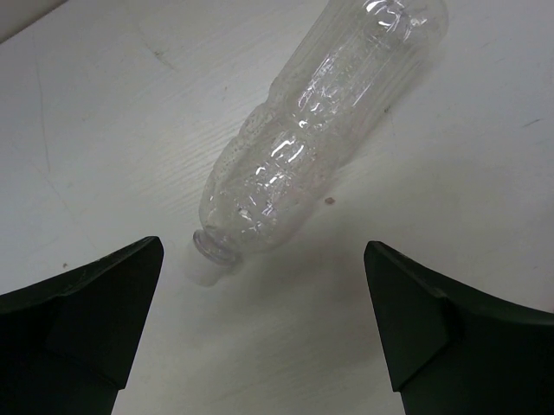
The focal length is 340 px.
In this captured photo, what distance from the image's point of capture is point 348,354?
0.786 ft

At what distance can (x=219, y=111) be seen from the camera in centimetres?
23.6

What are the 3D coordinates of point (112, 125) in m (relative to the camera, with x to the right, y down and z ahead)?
(-0.120, -0.063, 0.244)

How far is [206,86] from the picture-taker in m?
0.236

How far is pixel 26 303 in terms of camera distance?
0.076 m

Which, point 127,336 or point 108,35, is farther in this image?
point 108,35

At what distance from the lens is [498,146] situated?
22.1cm

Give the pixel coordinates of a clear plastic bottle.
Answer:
(320,139)

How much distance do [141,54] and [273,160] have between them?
125 millimetres

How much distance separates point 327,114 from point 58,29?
0.205m

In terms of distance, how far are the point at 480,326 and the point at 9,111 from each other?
0.319 metres

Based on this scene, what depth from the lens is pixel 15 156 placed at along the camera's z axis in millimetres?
253

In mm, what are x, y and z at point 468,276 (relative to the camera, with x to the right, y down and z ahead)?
(130, 43, 228)

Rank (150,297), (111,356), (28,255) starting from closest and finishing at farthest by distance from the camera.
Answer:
(111,356)
(150,297)
(28,255)

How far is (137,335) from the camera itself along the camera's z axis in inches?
4.97

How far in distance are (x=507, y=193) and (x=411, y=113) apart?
0.271 feet

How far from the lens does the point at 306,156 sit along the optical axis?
0.230m

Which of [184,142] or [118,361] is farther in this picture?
[184,142]
